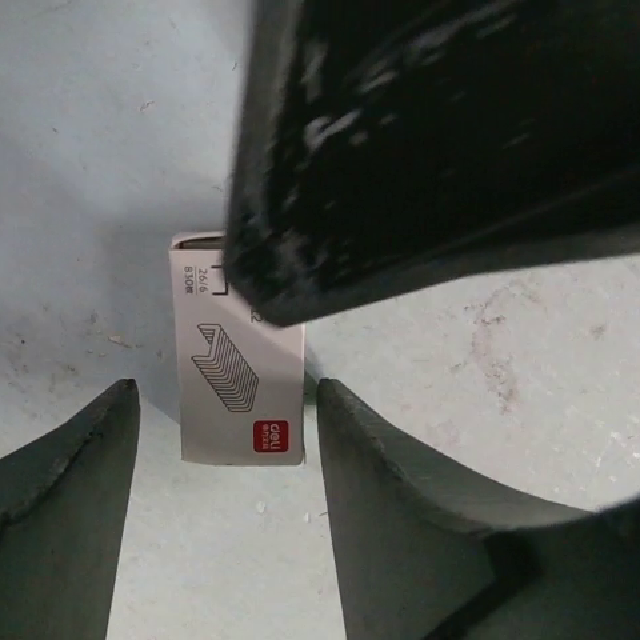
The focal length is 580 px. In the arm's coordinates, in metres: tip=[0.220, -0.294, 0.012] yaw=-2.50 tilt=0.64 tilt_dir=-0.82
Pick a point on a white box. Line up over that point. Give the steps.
White box: pixel (238, 354)
Where the gripper would land: (226, 389)
Error right in the image ≈ 0.004 m
Error up in the image ≈ 0.013 m
Image right, in the arm's axes = (cos(yaw), sin(yaw)) = (cos(-2.50), sin(-2.50)) = (-0.801, -0.598)
Image up, in the arm's axes = (-sin(yaw), cos(yaw)) = (0.598, -0.801)
Move = error right × image right + error up × image up = 0.004 × (-0.801, -0.598) + 0.013 × (0.598, -0.801) = (0.005, -0.013) m
Target = tip + move = (0.220, -0.294) + (0.005, -0.013) = (0.225, -0.307) m
Length of the move = √(0.005² + (-0.013)²) = 0.014 m
Lined up before moving (within 0.02 m)? 0.014 < 0.02, so yes
